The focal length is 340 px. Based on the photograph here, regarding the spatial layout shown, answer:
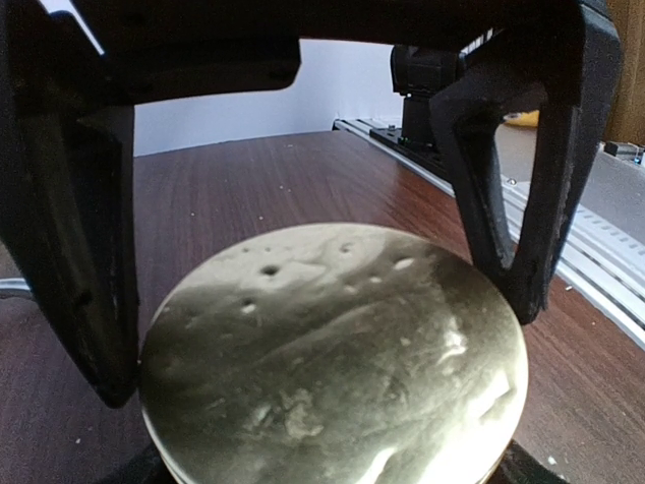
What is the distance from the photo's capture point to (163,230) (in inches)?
9.65

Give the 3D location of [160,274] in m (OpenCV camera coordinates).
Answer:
(-0.102, 0.019, 0.197)

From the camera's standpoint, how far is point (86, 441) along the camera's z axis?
0.10 metres

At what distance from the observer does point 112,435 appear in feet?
0.34

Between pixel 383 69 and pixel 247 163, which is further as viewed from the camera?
pixel 383 69

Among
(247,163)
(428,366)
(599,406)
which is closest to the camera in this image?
(428,366)

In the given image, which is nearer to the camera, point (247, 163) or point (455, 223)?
point (455, 223)

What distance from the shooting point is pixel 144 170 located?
382 mm

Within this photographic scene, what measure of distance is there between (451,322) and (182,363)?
0.182 feet

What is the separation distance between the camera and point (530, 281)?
73mm

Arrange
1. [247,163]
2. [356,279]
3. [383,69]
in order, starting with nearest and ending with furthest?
1. [356,279]
2. [247,163]
3. [383,69]

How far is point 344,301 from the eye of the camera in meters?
0.07

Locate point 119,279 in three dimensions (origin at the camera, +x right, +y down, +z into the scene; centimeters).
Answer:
(-4.6, 0.8, 6.8)

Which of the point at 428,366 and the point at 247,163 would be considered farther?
the point at 247,163

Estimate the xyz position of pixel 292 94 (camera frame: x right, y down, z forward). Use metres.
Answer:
(-0.049, -0.239, 0.518)

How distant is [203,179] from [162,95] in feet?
0.87

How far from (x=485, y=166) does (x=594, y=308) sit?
0.15m

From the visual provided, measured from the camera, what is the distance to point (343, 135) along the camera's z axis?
48.7 cm

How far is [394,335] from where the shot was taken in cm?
6.6

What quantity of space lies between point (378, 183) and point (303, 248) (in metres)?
0.24

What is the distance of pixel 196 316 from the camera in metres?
0.07

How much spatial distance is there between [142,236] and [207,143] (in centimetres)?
30.1

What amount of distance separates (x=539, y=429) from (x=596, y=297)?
0.12 metres
